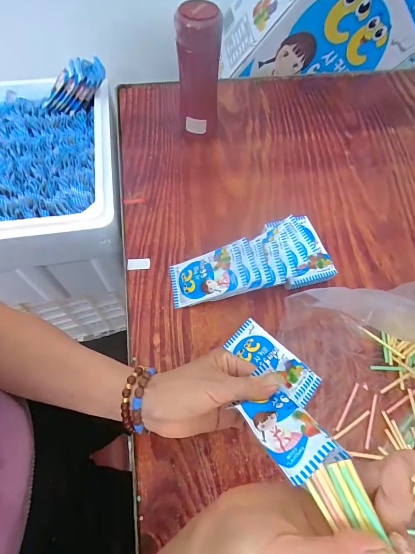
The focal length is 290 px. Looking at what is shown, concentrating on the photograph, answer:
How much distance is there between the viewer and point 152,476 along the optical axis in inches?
12.21

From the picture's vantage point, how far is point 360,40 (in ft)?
2.044

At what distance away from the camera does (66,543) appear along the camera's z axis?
37.9cm

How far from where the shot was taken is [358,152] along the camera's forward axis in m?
0.557

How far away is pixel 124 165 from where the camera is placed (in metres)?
0.528

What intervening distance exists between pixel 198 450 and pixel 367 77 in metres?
0.821

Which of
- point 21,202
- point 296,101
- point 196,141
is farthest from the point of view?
point 296,101

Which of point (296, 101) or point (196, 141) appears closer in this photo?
point (196, 141)

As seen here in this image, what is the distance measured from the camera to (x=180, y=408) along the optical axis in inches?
10.09

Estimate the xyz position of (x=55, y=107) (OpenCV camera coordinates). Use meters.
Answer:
(-0.309, -0.343, 0.595)

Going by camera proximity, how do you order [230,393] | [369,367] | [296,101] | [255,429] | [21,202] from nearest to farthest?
[255,429] → [230,393] → [369,367] → [21,202] → [296,101]

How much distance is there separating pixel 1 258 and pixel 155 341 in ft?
0.947

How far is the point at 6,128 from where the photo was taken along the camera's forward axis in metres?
0.584

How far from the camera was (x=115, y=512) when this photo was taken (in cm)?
41.0

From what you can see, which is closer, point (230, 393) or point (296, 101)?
point (230, 393)

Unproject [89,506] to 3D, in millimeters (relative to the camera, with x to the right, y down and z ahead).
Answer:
(-164, 319, 408)

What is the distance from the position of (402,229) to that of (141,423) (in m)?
0.477

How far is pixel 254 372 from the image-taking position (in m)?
0.275

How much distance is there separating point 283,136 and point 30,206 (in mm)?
464

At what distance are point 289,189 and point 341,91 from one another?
12.77 inches

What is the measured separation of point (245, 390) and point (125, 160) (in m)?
0.452

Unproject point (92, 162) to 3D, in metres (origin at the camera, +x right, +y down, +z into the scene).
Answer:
(-0.203, -0.201, 0.518)

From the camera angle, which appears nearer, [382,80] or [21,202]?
[21,202]
